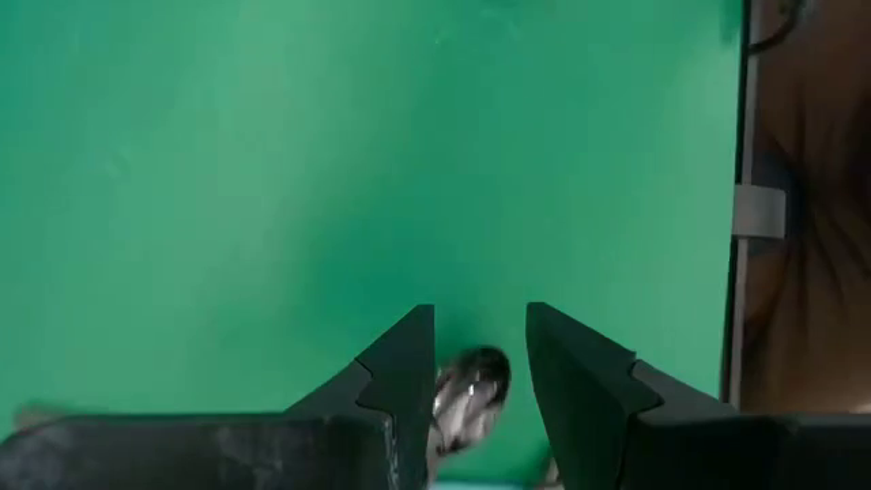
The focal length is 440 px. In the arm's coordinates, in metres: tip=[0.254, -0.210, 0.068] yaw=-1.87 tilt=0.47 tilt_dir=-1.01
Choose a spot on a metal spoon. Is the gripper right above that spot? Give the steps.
Metal spoon: at (466, 396)
Where the gripper would land: (413, 298)
Offset right in the picture ≈ 0.016 m
Offset up in the picture ≈ -0.036 m
Picture right, in the arm's axes = (cos(yaw), sin(yaw)) = (cos(-1.87), sin(-1.87)) = (-0.295, -0.956)
Picture up, in the arm's axes = (-sin(yaw), cos(yaw)) = (0.956, -0.295)
Move = offset right × picture right + offset up × picture up = 0.016 × (-0.295, -0.956) + (-0.036) × (0.956, -0.295) = (-0.039, -0.005) m
New position = tip + move = (0.254, -0.210) + (-0.039, -0.005) = (0.215, -0.215) m
Distance to move = √((-0.039)² + (-0.005)²) = 0.039 m
Lined up (within 0.02 m)? 0.039 ≥ 0.02, so no
